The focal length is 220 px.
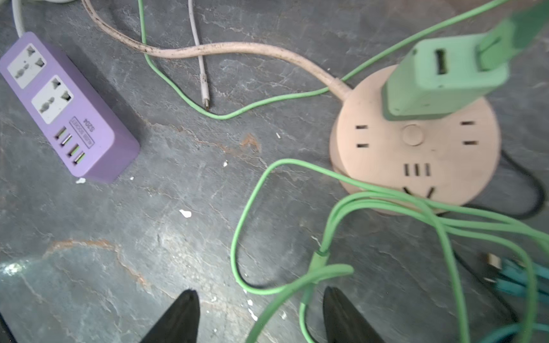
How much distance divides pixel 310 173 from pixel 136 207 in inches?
6.36

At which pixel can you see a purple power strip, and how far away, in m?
(66, 108), 0.179 m

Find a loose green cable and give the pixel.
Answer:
(292, 285)

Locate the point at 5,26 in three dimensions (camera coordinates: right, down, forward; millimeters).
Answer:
(-331, -168, 243)

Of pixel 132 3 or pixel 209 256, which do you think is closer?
pixel 209 256

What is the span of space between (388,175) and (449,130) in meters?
0.048

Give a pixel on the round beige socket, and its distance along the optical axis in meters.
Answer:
(415, 159), 0.150 meters

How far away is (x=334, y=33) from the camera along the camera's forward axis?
0.665 feet

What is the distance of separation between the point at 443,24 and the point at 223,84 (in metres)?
0.197

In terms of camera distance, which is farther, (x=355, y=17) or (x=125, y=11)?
(x=125, y=11)

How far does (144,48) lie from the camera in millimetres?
192

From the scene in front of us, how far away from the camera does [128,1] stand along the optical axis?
0.232m

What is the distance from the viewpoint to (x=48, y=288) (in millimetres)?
184

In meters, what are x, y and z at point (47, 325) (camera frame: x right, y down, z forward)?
(-0.208, 0.133, 0.178)

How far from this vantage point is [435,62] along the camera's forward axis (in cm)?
11.4

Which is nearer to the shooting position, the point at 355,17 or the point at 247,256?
the point at 247,256

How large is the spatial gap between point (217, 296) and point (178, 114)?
0.158m

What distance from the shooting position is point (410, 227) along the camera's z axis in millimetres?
169

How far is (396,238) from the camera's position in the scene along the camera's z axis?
0.169 meters

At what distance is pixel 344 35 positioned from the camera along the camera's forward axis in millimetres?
201

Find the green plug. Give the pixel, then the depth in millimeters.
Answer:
(438,76), 111 millimeters
